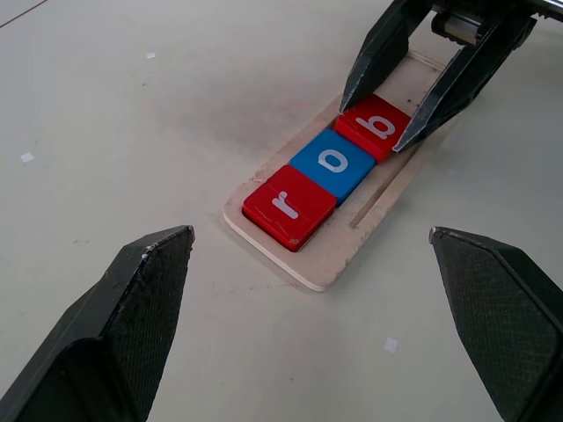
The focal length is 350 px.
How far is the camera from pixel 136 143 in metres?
0.18

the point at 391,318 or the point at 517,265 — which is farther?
the point at 391,318

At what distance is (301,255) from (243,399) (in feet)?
0.19

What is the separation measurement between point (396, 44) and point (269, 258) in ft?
0.41

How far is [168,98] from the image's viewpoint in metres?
0.20

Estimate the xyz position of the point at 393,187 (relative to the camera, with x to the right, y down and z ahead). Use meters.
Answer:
(0.055, -0.011, 0.167)

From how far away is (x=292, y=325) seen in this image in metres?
0.14

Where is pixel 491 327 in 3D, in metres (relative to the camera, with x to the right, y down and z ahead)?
(0.046, 0.026, 0.074)

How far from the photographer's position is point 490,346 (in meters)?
0.07

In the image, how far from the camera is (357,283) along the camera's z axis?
14.5 centimetres

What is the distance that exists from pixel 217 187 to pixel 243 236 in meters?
0.03

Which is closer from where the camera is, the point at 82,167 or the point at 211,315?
the point at 211,315

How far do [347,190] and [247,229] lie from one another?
0.05 meters

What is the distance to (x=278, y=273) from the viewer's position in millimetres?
145

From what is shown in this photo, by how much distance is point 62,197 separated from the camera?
159 millimetres

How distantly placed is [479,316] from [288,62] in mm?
185

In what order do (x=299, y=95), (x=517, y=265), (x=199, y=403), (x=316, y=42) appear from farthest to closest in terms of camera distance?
(x=316, y=42) → (x=299, y=95) → (x=199, y=403) → (x=517, y=265)

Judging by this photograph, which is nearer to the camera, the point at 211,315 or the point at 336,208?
the point at 211,315

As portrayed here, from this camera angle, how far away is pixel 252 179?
16.4 cm

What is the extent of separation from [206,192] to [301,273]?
0.06 m

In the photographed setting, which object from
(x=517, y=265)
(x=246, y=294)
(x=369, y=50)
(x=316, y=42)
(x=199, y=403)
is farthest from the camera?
(x=316, y=42)

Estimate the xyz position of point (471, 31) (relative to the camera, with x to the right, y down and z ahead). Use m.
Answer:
(0.088, -0.084, 0.158)

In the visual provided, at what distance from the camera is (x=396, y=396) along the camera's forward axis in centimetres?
12.4
